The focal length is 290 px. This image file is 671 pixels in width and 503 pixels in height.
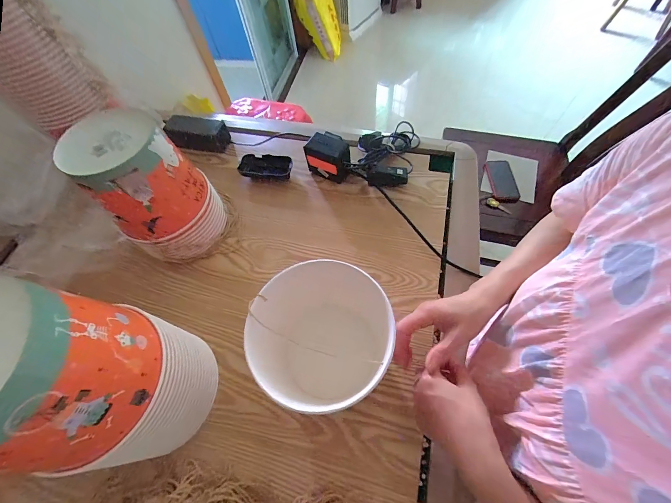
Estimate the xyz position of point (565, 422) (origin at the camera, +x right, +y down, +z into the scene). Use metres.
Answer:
(0.196, 0.146, 0.249)

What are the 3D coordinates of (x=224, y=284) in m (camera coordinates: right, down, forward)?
(-0.192, 0.057, 0.506)

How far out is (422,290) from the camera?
46.9cm

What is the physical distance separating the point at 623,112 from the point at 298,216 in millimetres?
1054

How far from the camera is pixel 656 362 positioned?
0.646 ft

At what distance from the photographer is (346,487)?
35.4 centimetres

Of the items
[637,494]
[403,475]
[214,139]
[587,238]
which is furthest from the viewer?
[214,139]

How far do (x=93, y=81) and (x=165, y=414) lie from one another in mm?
590

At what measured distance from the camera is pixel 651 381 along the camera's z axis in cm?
19.7

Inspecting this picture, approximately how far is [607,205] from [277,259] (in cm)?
43.6

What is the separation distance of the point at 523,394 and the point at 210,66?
150.2 cm

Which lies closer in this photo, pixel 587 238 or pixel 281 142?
pixel 587 238

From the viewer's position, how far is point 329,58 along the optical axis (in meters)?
2.478

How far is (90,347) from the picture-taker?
0.242 meters

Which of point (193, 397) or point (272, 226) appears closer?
point (193, 397)

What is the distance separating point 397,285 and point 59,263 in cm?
56.4

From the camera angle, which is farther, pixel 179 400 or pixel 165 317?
pixel 165 317

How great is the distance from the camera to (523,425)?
0.285m

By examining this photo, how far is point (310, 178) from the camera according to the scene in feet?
1.978

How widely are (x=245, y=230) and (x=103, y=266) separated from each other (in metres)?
0.244

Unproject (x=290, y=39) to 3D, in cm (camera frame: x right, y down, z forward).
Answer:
(-35.1, -165.0, 227.2)

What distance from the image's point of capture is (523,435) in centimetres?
28.6

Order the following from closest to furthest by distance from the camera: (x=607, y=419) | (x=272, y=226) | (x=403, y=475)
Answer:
(x=607, y=419), (x=403, y=475), (x=272, y=226)
